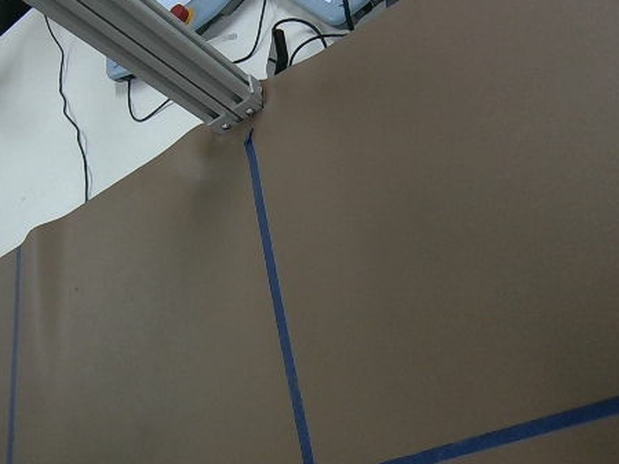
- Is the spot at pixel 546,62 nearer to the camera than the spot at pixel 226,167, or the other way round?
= spot at pixel 546,62
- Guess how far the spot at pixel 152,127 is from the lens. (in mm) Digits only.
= 946
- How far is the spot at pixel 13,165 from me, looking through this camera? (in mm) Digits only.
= 1150
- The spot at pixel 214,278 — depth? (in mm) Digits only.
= 626
